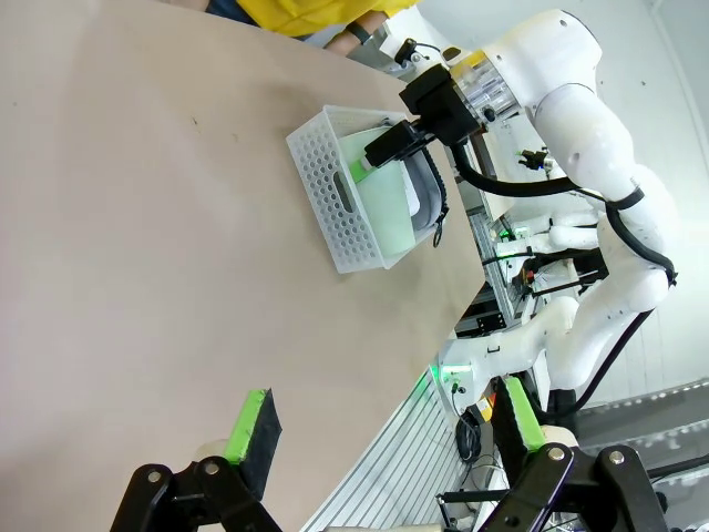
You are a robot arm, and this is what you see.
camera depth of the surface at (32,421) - 0.192 meters
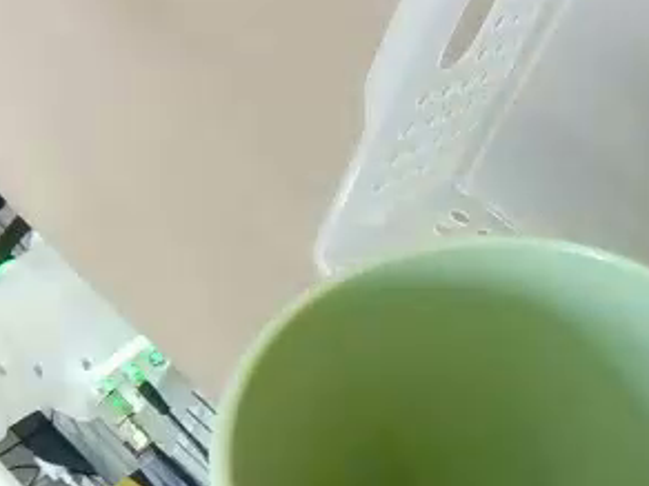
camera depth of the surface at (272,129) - 0.361 meters
